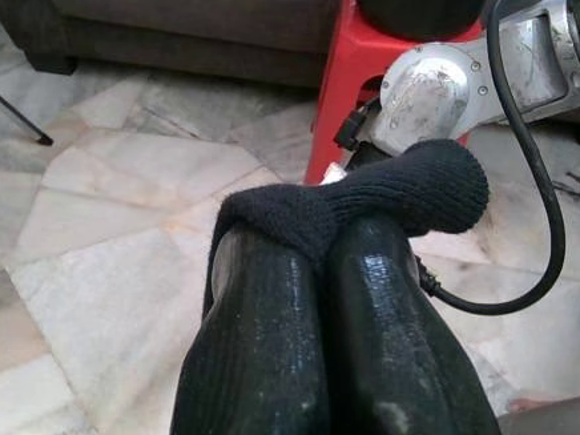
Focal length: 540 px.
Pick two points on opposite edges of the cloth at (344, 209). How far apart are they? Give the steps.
Physical span ≈ 5.2 cm
Opposite edges: (211, 240), (486, 177)
Apparent span = √((486 − 211)² + (240 − 177)²) = 282 px
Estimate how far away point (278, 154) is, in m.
1.395
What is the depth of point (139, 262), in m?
1.131
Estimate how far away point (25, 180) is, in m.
1.250
